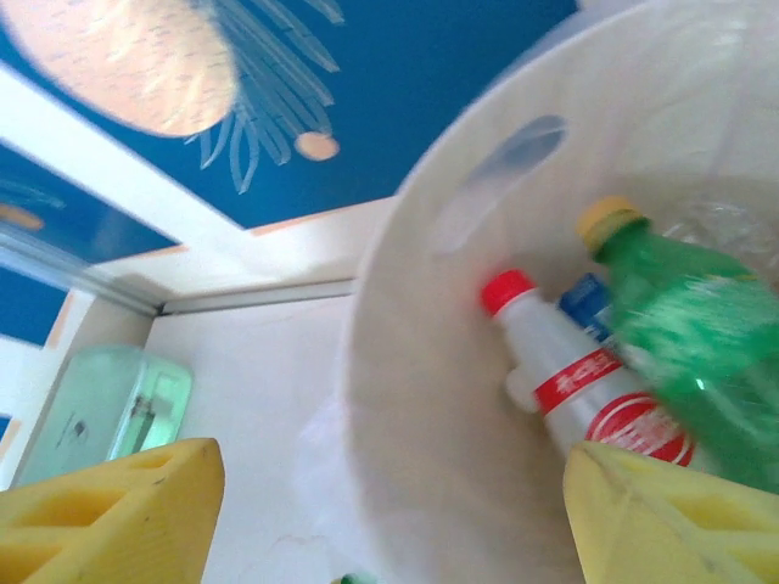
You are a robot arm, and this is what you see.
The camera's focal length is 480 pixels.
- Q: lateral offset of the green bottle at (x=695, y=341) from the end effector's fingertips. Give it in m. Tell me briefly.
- My estimate is 0.117 m right.
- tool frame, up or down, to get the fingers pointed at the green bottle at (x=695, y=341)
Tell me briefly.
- Move down.
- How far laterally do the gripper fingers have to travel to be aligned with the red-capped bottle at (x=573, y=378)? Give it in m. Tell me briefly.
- Should be 0.087 m right.
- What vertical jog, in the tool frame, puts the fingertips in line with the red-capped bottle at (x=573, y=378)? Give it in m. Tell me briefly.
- It's 0.068 m down in the gripper's frame.
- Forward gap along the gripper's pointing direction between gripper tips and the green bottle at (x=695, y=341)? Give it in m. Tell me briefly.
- Close to 0.088 m.
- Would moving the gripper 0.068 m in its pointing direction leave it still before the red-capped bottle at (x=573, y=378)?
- Yes
